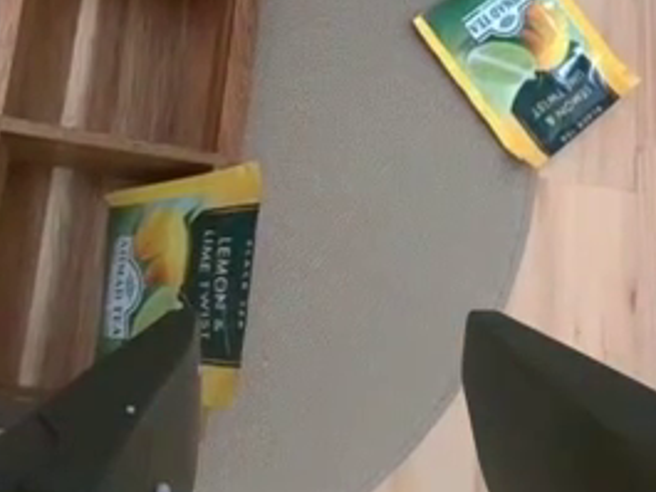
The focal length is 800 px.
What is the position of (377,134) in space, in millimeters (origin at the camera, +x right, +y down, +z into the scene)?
(18, -43, 309)

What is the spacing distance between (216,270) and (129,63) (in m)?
0.099

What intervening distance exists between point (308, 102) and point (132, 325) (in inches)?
4.38

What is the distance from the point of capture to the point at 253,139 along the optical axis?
0.964 ft

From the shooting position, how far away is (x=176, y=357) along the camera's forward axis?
0.285ft

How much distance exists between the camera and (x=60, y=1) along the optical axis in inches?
10.51

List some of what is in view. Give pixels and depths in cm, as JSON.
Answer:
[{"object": "wooden tray", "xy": [112, 80], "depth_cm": 27.3}]

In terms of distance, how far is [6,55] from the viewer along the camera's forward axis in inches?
8.80

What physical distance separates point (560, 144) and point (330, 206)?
0.099m

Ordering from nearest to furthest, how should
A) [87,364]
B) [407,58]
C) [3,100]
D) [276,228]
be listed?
[3,100] → [87,364] → [276,228] → [407,58]

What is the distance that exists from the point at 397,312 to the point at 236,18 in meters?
0.124

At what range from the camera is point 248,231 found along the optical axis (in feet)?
0.701

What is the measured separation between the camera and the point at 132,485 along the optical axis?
6.8cm

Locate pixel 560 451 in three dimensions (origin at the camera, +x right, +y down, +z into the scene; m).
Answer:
(0.023, 0.020, 0.083)

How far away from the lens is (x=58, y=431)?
0.225ft

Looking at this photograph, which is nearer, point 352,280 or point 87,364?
point 87,364

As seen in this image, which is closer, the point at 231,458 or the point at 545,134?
the point at 231,458

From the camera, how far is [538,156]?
12.72 inches
